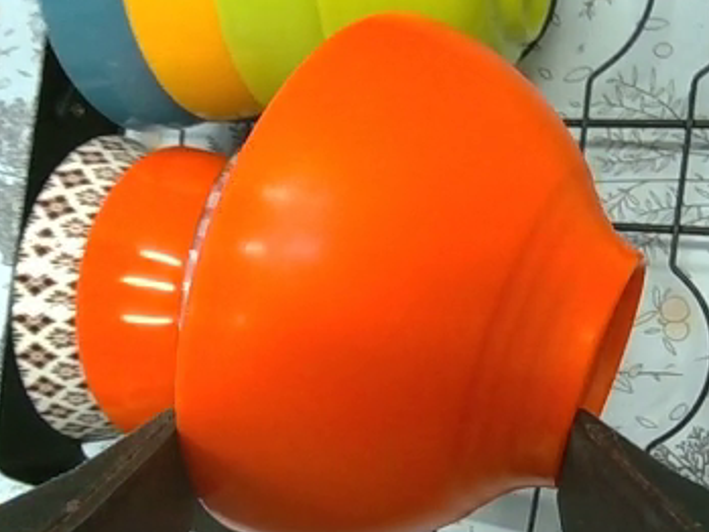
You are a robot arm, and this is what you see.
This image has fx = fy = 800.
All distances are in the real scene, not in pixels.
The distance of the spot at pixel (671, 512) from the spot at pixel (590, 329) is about five centimetres.
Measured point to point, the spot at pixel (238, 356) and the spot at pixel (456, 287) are three centimetres apart.
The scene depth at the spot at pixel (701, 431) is twenty-eight centimetres.
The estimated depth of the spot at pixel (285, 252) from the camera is twelve centimetres.
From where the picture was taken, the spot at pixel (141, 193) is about twenty-six centimetres away.
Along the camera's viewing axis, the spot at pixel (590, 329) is thirteen centimetres out.
